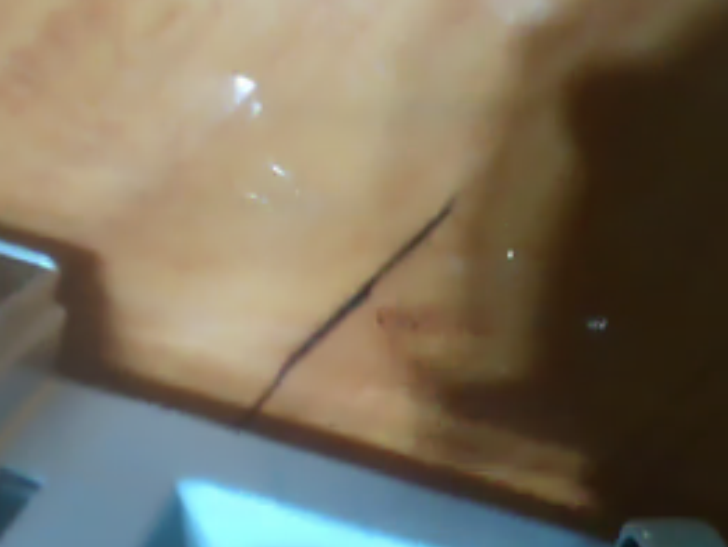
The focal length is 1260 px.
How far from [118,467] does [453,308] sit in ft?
0.32

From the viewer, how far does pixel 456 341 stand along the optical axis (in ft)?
1.11

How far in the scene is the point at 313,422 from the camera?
13.71 inches

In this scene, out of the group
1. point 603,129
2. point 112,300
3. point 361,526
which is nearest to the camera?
point 361,526

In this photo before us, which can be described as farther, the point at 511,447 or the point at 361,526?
the point at 511,447

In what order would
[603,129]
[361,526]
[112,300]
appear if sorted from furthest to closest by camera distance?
[112,300] → [603,129] → [361,526]

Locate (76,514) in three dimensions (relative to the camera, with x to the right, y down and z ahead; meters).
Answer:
(-0.059, 0.050, 0.267)

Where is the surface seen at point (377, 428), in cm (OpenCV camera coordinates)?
(0.4, 4.3, 34.7)

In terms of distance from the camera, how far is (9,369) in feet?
0.91

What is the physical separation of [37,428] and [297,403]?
78mm

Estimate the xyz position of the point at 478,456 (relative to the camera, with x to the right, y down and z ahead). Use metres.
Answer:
(0.032, 0.051, 0.348)

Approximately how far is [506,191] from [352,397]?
7.1cm

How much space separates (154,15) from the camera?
1.053 ft

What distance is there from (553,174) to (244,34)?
0.281 feet

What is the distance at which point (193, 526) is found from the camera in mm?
292

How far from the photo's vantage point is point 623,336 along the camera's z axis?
335 millimetres

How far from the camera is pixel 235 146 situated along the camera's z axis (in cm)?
32.8

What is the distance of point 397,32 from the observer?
317mm

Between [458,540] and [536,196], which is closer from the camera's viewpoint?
[458,540]

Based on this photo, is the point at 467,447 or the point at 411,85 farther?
the point at 467,447

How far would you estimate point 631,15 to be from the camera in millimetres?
312

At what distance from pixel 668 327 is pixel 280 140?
0.374 feet
